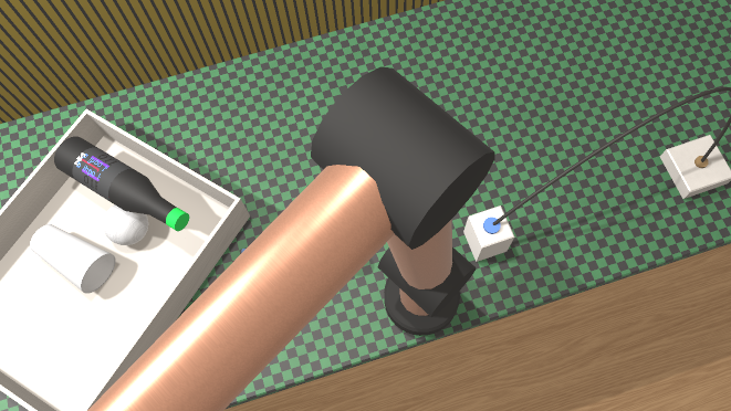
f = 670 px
(1) the depth at the ball near (124, 225)?
Solution: 1.017 metres
(2) Let me know the depth of the bottle near (116, 181).
Solution: 0.991 metres
(3) Estimate the camera's range to the cup near (73, 257).
Solution: 0.996 metres
